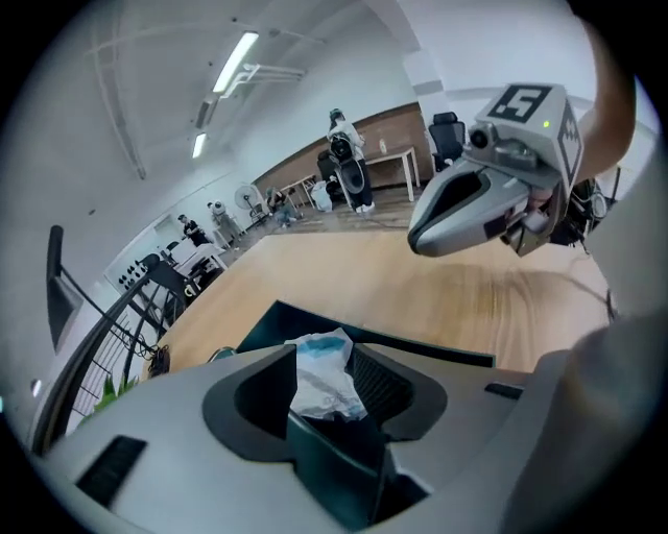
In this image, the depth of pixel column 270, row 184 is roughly 4.51 metres.
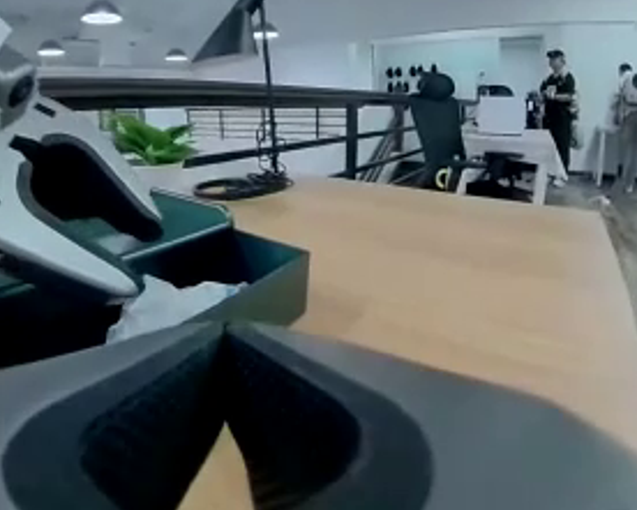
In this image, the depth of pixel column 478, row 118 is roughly 2.29 metres.
